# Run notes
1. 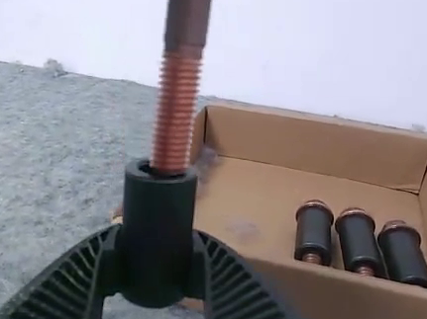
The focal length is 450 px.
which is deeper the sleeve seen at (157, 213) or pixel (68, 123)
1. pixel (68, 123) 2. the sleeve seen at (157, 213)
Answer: 1
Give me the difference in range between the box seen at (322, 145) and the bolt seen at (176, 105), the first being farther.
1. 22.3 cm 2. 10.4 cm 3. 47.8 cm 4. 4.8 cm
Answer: 1
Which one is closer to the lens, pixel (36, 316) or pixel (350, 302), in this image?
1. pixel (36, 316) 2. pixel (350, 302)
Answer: 1
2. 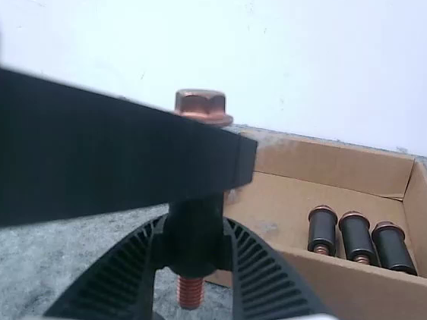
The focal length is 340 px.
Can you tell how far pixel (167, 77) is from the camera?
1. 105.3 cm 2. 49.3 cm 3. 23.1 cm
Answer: 2
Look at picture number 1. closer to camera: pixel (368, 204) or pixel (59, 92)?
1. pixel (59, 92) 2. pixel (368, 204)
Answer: 2
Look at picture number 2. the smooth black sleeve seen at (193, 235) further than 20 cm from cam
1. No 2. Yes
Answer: 1
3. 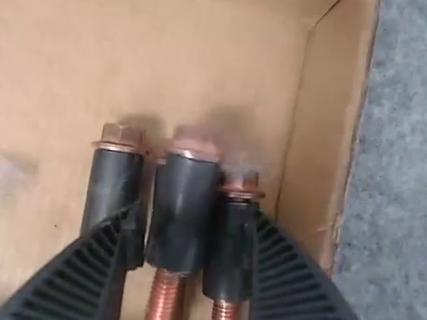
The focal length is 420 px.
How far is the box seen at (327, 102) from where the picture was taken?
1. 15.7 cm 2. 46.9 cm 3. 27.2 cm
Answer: 1
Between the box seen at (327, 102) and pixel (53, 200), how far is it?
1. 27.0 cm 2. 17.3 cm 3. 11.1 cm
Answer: 3
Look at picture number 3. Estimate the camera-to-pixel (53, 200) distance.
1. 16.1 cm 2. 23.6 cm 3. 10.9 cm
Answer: 1
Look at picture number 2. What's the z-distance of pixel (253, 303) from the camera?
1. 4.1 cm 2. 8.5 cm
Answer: 2
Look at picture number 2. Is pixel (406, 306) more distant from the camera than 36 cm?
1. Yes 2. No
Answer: 2
